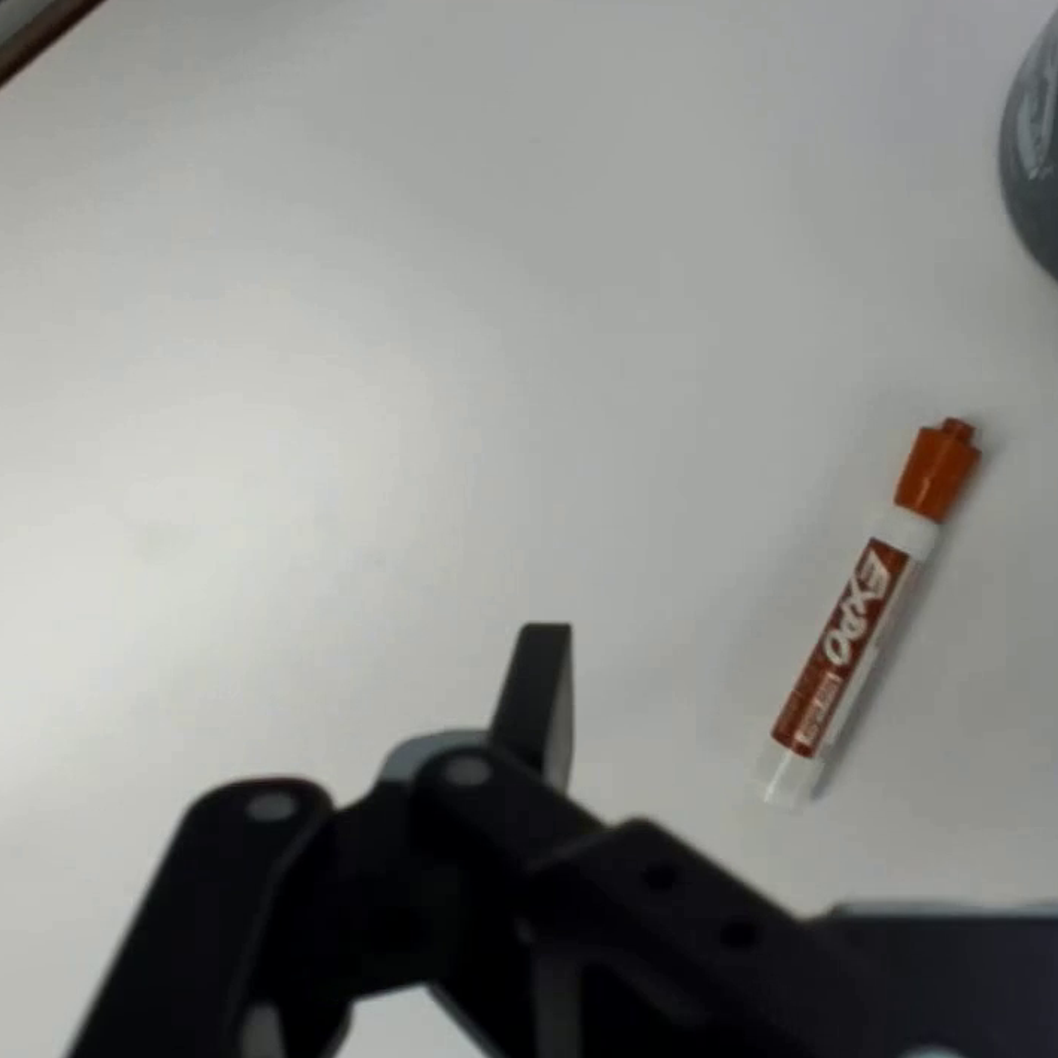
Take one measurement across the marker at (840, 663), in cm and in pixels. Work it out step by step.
Physical size ≈ 12.5 cm
Edges: (771, 803), (962, 422)
Apparent size = √((962 − 771)² + (803 − 422)²) = 426 px
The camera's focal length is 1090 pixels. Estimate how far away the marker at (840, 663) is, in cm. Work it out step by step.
Distance = focal length × physical size / apparent size = 1090 × 12.5 / 426 = 32.0 cm
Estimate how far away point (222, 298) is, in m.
0.331
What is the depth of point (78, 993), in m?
0.353
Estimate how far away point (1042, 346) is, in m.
0.314
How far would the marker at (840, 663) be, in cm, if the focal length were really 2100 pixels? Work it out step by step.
Distance = focal length × physical size / apparent size = 2100 × 12.5 / 426 = 61.6 cm
